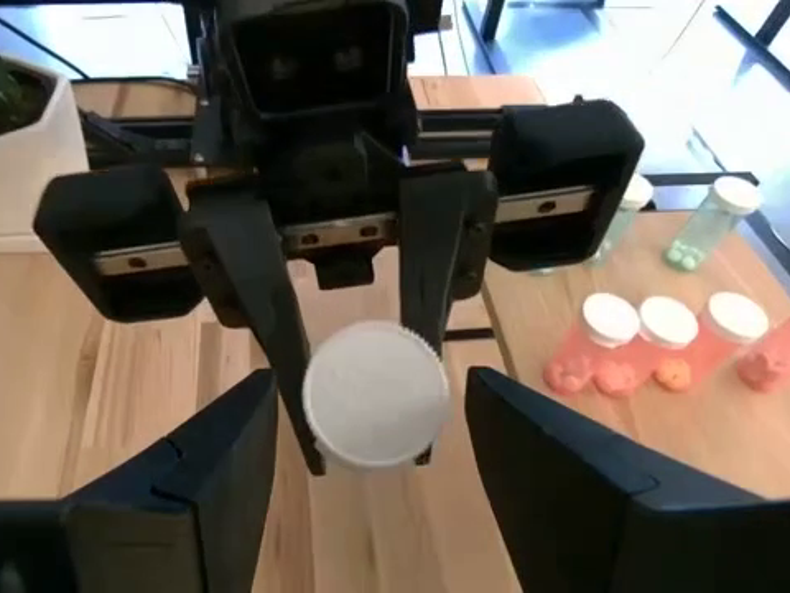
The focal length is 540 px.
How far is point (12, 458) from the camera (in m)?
0.404
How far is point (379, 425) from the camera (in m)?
0.096
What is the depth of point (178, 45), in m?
0.775
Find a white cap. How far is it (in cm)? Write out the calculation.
Location: (376, 394)
Endpoints: (352, 325), (398, 463)
Apparent span = √((398 − 352)² + (463 − 325)²) = 145 px
Real span ≈ 2.6 cm
Depth = focal length × real span ÷ apparent span = 540 × 2.6 ÷ 145 = 9.7 cm
